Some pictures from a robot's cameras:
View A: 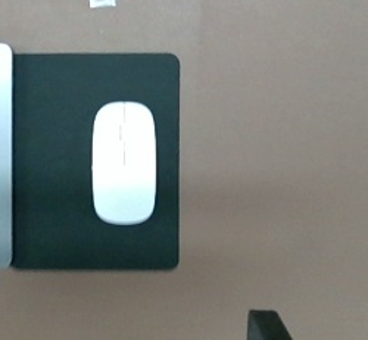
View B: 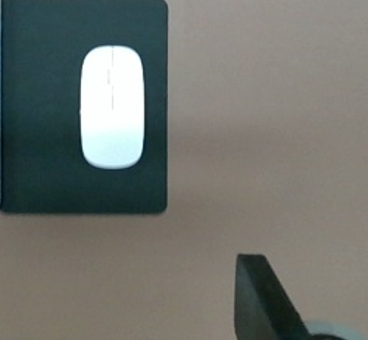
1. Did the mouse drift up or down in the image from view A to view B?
up
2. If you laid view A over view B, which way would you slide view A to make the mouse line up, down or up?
up
